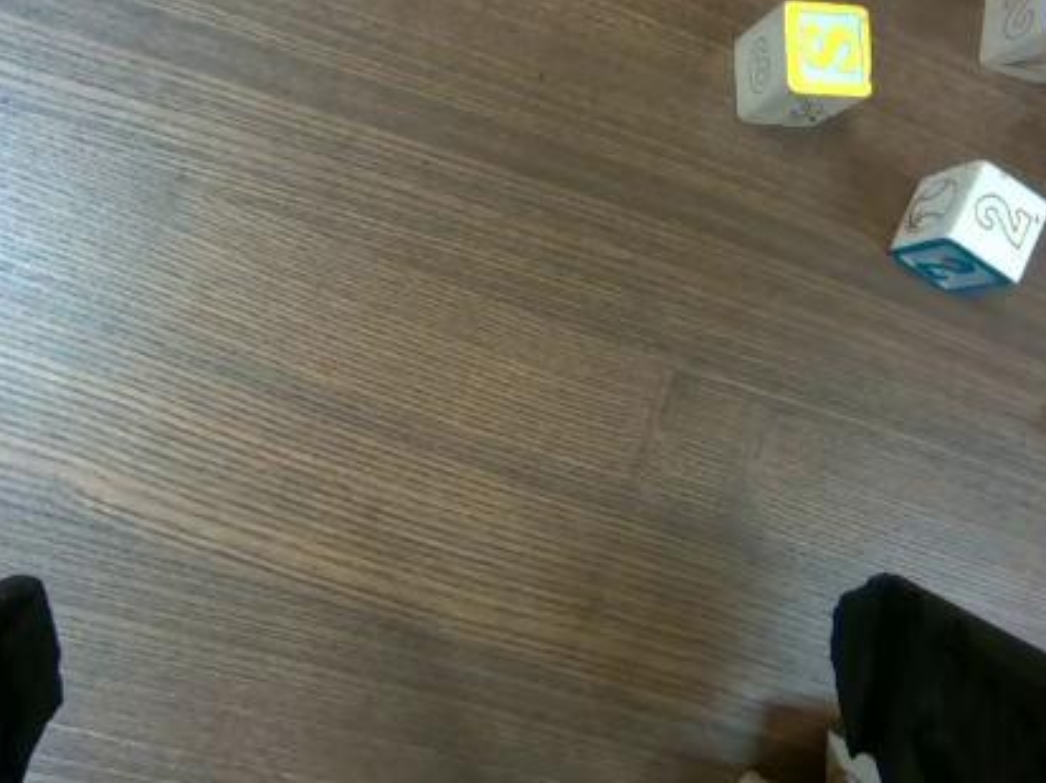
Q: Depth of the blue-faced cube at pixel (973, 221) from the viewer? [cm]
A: 26.0 cm
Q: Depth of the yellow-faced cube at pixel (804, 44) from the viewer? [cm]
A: 25.2 cm
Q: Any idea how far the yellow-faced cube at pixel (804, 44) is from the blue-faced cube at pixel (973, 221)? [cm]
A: 7.9 cm
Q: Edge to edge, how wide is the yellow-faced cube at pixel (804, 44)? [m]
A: 0.041 m
